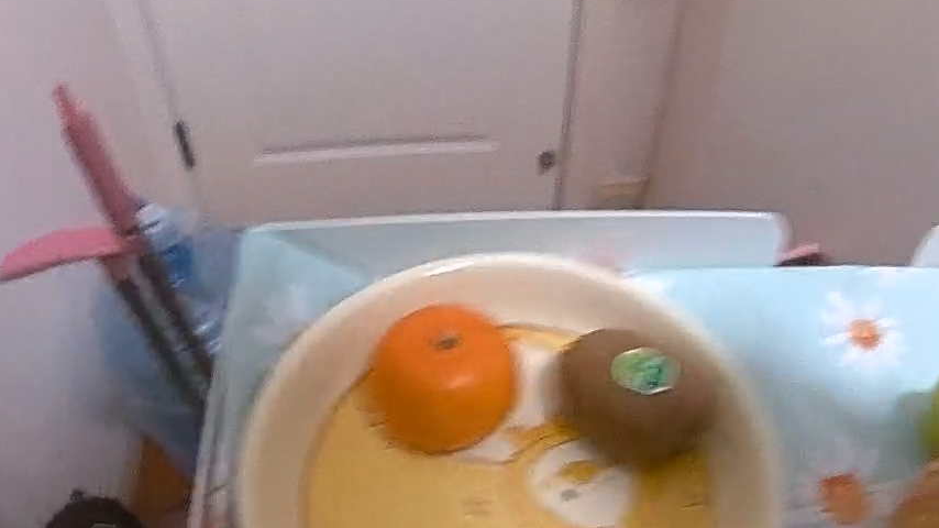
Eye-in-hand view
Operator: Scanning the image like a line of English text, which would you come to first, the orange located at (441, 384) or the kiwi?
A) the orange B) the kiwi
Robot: A)
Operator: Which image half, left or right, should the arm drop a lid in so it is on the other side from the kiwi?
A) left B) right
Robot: A)
